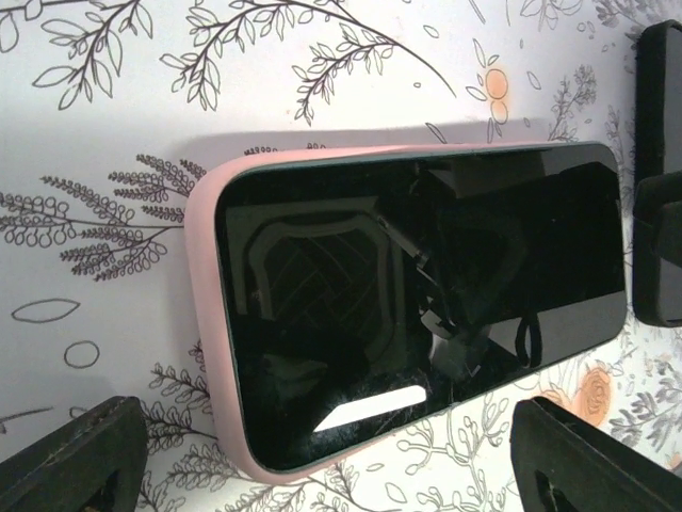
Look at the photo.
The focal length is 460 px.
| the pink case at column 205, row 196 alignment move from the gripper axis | Left by 26mm and up by 42mm. |
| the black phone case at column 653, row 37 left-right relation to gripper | Right. |
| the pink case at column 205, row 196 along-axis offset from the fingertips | 19mm. |
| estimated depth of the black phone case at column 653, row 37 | 222mm. |
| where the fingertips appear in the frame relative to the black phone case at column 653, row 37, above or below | Below. |
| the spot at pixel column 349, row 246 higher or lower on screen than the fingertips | Higher. |
